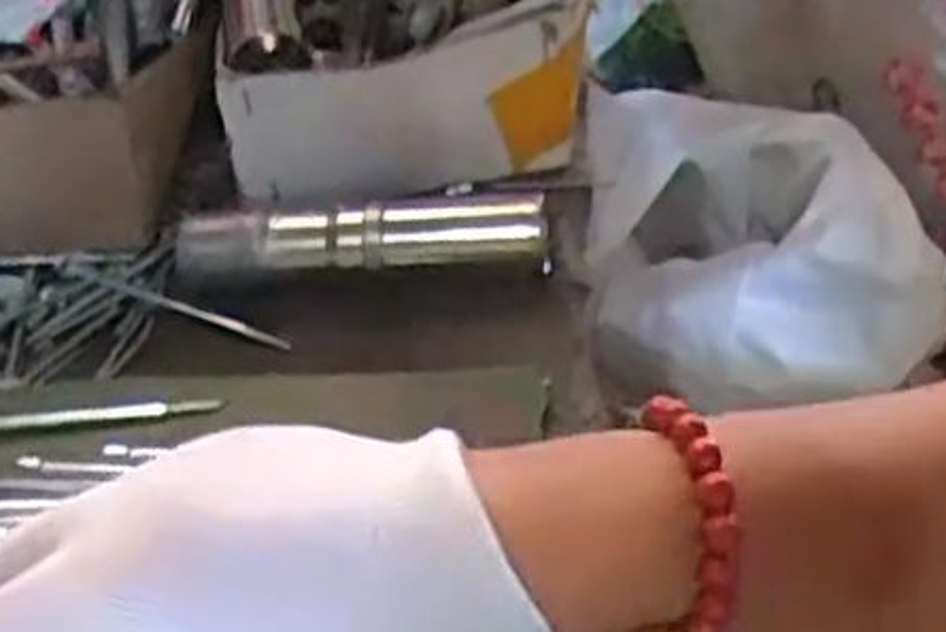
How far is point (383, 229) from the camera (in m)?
0.430
